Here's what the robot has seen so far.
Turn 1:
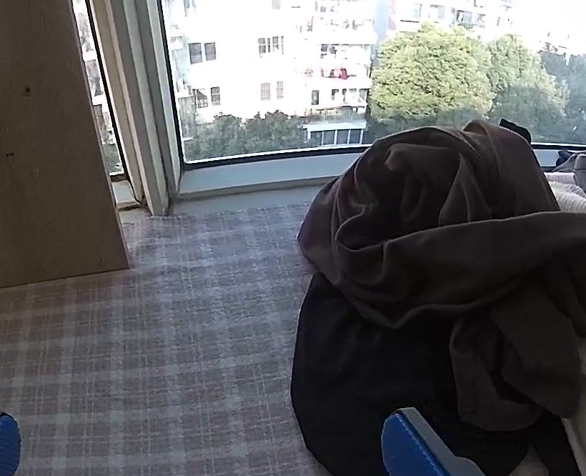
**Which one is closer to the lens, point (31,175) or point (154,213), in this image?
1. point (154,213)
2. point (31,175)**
2

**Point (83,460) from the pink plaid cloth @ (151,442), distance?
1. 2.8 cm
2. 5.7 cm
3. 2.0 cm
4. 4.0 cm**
2

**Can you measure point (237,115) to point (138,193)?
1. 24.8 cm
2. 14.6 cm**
2

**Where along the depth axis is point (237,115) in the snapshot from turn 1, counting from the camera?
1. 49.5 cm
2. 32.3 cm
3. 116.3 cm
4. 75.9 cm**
1

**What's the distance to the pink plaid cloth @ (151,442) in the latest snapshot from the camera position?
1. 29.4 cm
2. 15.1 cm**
1

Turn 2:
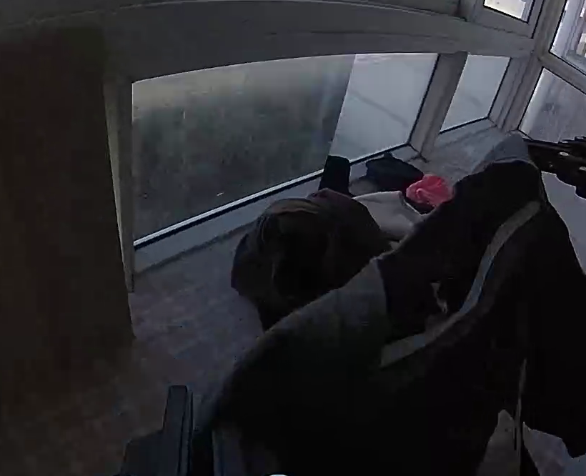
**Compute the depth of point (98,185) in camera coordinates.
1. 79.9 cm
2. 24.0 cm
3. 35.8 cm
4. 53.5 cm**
3

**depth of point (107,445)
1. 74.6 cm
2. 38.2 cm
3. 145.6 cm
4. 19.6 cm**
2

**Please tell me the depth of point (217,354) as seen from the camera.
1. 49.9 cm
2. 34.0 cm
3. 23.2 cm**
1

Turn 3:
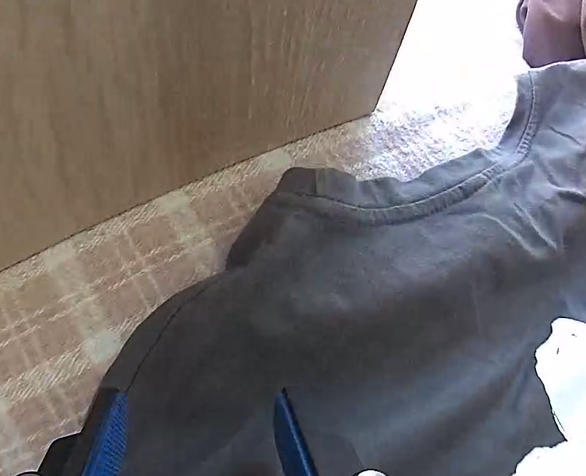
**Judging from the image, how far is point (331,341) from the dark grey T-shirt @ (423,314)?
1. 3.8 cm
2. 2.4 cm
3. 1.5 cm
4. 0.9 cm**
1

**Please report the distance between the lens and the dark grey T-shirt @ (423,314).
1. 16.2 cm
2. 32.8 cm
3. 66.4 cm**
1

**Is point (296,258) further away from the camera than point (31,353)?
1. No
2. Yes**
2

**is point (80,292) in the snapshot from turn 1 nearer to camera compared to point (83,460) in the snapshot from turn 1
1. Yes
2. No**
2

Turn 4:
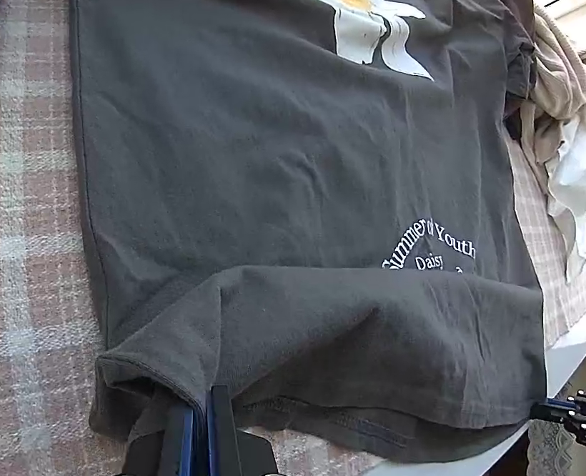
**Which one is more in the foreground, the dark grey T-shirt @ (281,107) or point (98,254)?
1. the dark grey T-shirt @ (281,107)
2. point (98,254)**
2

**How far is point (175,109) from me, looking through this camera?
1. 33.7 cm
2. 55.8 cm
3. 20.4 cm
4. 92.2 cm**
3

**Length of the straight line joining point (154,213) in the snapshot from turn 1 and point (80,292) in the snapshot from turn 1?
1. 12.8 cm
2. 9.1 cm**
1

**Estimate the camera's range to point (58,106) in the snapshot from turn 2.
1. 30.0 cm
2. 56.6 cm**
1

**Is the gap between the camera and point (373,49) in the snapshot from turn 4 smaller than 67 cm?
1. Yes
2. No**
1

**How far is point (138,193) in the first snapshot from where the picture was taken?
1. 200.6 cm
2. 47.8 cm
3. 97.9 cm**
2

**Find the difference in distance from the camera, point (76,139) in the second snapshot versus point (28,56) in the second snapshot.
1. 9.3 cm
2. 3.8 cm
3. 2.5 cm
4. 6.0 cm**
4

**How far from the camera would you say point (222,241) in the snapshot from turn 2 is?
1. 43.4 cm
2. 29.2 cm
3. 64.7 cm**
3

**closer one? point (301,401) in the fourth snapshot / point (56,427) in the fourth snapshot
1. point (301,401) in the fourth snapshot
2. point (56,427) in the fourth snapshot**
2

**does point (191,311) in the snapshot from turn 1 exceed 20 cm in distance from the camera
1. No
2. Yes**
2

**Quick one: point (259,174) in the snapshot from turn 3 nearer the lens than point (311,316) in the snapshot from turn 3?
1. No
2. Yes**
1

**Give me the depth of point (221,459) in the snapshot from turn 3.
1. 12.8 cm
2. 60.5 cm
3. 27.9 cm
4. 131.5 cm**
1

